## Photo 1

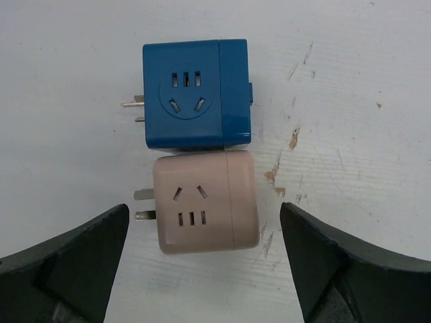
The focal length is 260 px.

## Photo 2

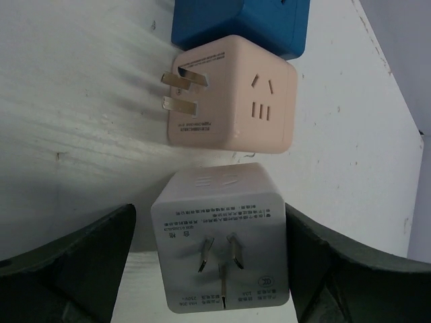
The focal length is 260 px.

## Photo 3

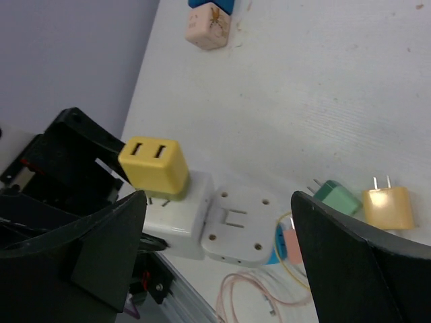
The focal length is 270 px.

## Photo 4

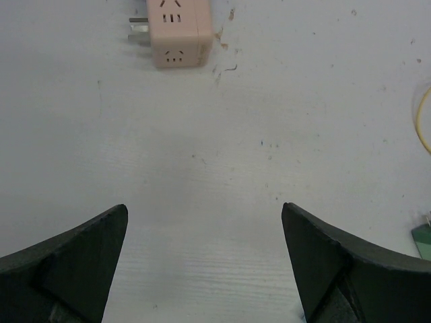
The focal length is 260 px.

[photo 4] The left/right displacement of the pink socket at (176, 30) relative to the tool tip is 2.9 cm to the left.
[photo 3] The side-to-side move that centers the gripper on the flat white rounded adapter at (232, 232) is 1.0 cm to the right.
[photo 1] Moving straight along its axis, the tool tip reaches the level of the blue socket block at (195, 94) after 4.2 cm.
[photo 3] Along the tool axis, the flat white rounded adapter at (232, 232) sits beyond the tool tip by 1.0 cm.
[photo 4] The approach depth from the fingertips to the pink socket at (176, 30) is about 16.2 cm.
